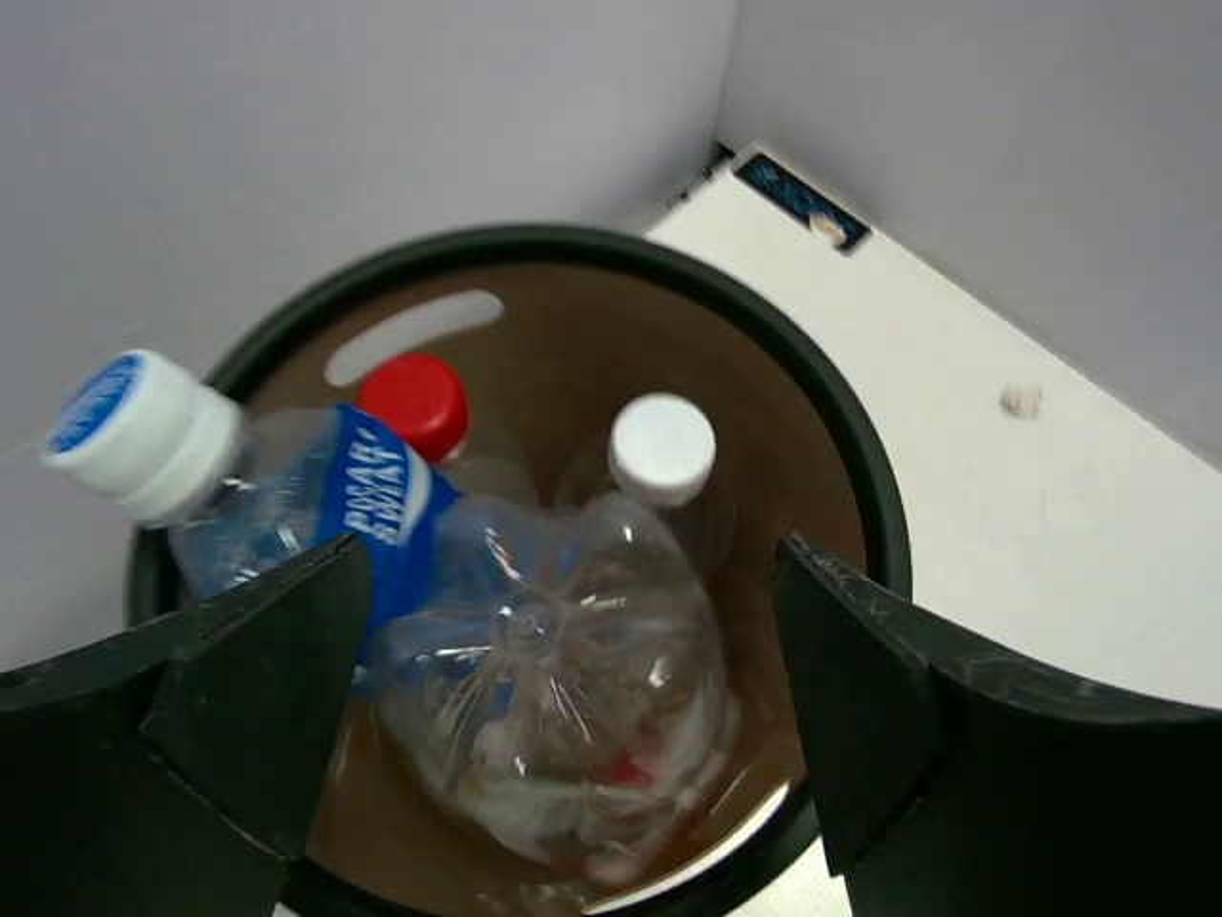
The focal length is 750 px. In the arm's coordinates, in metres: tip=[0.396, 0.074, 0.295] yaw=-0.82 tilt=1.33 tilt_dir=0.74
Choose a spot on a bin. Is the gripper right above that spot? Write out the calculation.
Bin: pixel (850, 461)
Spot straight below the gripper: (554, 722)
Gap right in the picture ≈ 0.078 m
Gap up in the picture ≈ 0.041 m
Picture right, in the arm's axes = (cos(yaw), sin(yaw)) = (cos(-0.82), sin(-0.82)) = (0.682, -0.731)
Picture up, in the arm's axes = (-sin(yaw), cos(yaw)) = (0.731, 0.682)
Move = gap right · picture right + gap up · picture up = 0.078 · (0.682, -0.731) + 0.041 · (0.731, 0.682) = (0.083, -0.029) m
New position = tip + move = (0.396, 0.074) + (0.083, -0.029) = (0.479, 0.045) m
Length of the move = √(0.083² + (-0.029)²) = 0.088 m
Lined up (within 0.02 m)? 0.088 ≥ 0.02, so no
